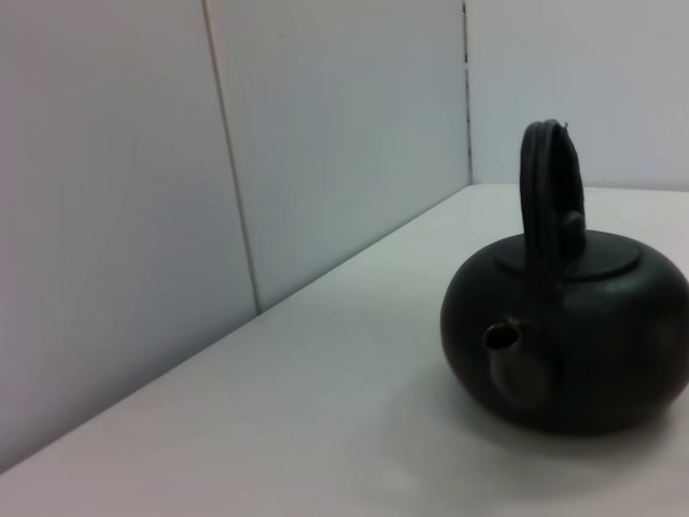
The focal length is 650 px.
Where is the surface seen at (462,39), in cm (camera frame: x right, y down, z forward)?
(14.3, -25.5, 75.6)

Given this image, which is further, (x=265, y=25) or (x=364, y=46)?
(x=364, y=46)

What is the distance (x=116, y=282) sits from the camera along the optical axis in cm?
42.8

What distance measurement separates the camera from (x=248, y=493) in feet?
1.091

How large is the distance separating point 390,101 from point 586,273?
37.6 centimetres

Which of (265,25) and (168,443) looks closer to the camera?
(168,443)

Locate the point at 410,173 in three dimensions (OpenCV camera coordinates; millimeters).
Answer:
(79, -94, 706)

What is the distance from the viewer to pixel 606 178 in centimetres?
74.3

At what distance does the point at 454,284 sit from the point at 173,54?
0.787 feet

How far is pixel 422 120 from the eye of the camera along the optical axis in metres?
0.708

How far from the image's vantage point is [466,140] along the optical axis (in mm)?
803

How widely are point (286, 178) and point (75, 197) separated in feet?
0.622

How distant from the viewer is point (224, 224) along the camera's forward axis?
49.6 cm

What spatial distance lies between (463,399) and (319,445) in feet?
0.297

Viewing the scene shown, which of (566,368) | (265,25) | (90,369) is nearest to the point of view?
(566,368)

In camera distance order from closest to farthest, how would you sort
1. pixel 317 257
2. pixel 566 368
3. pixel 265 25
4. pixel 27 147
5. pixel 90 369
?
pixel 566 368 < pixel 27 147 < pixel 90 369 < pixel 265 25 < pixel 317 257

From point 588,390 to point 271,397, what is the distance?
192 mm

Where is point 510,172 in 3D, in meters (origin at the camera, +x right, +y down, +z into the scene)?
(0.211, -0.108, 0.801)

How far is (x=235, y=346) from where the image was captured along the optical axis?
487mm

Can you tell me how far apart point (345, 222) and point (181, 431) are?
0.936 ft

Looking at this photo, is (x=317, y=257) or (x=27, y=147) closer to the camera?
(x=27, y=147)

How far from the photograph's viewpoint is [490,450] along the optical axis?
13.44 inches

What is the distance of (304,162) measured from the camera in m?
0.559
